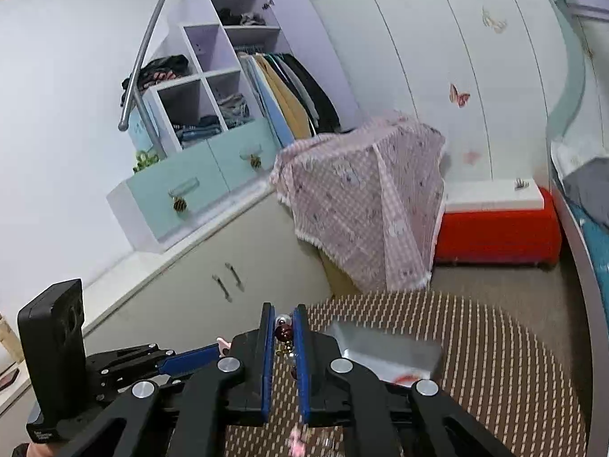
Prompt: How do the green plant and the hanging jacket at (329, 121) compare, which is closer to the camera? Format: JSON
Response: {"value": "green plant"}

